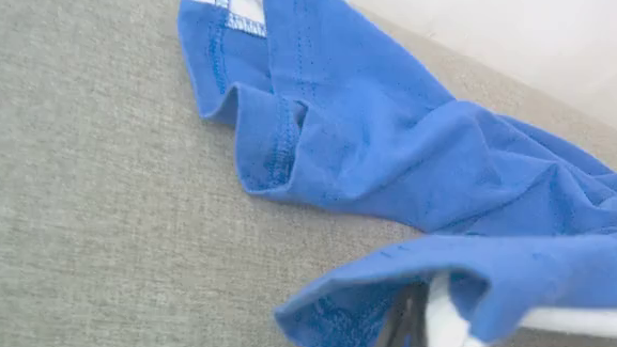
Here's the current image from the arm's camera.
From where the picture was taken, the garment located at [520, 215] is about 24.4 cm away.
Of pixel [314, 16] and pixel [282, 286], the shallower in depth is pixel [282, 286].
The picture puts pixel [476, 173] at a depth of 23.6 cm.
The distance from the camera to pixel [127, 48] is 24.2 cm.
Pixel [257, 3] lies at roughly 24.5 cm from the camera.
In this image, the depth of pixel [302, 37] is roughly 24.3 cm.
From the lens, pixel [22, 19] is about 23.0 cm away.
